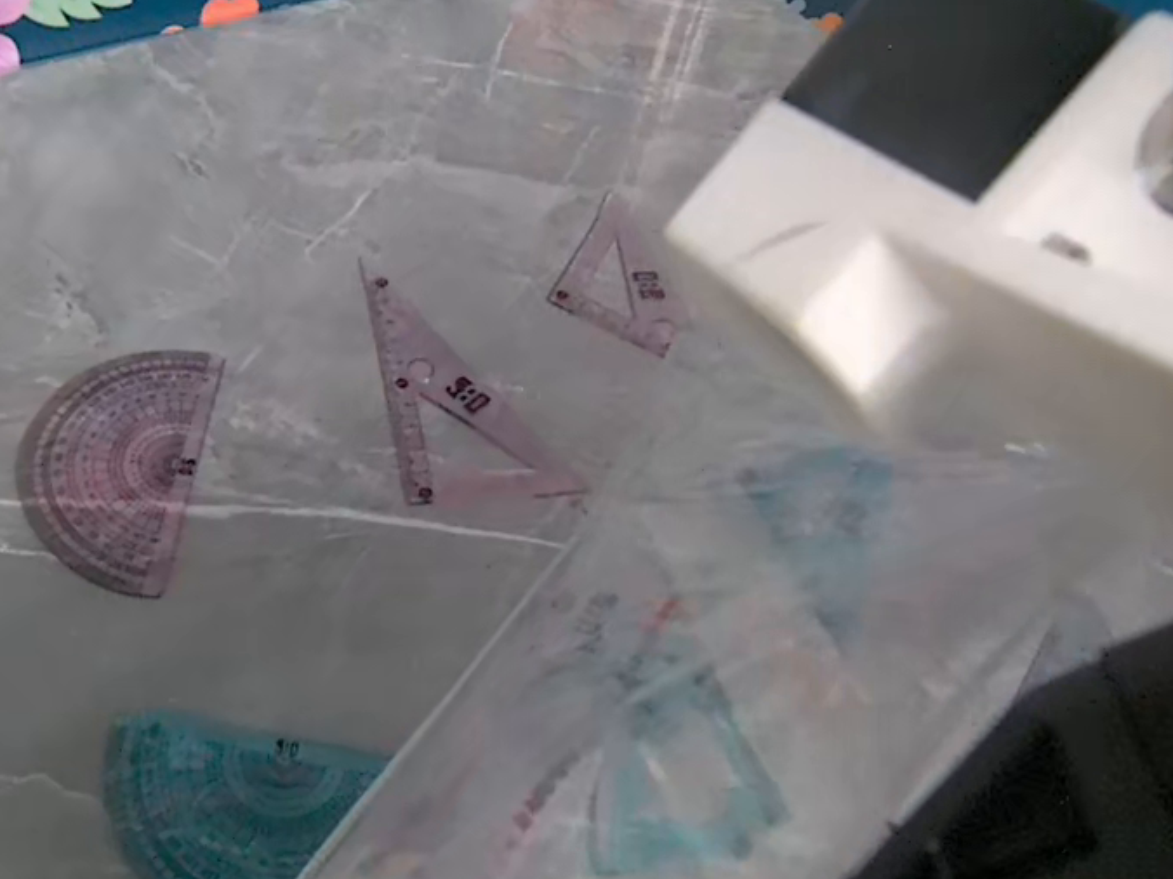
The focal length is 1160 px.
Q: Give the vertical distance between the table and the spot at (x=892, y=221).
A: 0.260 metres
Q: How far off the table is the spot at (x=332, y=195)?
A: 0.000 metres
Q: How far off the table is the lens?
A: 0.320 metres
